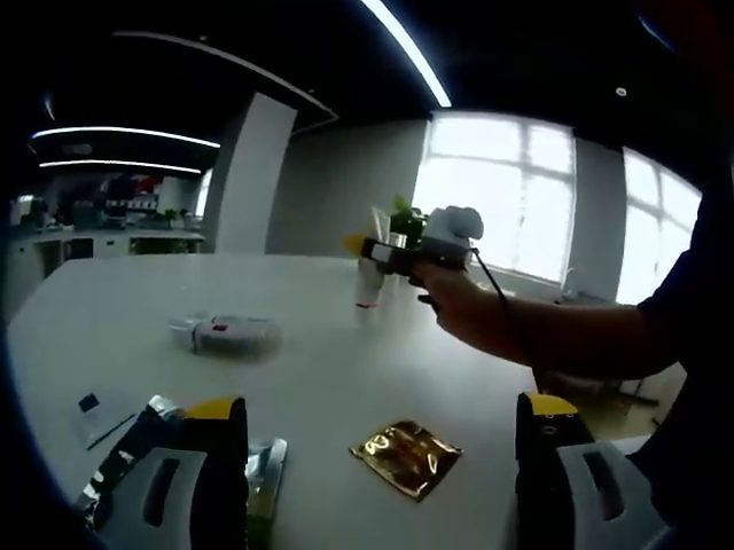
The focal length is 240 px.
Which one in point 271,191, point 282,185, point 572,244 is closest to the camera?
point 572,244

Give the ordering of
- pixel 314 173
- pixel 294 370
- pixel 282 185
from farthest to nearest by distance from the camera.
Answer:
pixel 282 185 → pixel 314 173 → pixel 294 370

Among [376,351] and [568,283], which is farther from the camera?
[568,283]

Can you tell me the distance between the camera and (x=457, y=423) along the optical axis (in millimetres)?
189

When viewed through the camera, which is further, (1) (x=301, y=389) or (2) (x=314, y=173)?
(2) (x=314, y=173)

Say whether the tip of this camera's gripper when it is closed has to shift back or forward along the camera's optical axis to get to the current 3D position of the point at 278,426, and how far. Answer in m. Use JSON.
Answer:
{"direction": "forward", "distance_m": 0.024}

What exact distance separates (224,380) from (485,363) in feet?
1.117

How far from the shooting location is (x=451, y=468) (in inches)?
5.28

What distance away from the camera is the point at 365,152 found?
8.651 ft

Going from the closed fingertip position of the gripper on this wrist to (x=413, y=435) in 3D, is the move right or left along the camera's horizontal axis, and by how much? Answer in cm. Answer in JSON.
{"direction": "right", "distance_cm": 3.1}

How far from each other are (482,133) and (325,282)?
8.117 feet

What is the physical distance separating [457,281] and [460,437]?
0.572ft

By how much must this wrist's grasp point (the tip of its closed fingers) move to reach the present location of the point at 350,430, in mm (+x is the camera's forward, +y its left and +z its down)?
(41, 19, 60)

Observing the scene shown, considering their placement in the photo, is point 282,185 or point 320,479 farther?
point 282,185

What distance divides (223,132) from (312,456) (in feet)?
11.707

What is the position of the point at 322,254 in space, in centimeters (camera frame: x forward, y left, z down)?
(295.9, 69.0, -41.8)

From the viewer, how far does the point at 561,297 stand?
68.19 inches

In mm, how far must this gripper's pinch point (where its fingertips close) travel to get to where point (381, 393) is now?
114

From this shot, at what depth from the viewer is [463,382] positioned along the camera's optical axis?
268 mm

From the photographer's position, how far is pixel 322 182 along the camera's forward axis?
2.936m

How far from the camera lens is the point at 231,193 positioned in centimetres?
215.0

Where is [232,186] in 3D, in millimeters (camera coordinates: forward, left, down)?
(2132, 1592, -1117)

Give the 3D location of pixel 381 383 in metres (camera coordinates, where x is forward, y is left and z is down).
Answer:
(0.244, -0.003, 0.100)

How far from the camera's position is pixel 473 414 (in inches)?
8.03

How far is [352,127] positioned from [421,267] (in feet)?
10.588

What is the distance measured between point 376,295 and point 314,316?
119mm

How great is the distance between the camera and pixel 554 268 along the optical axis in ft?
6.140
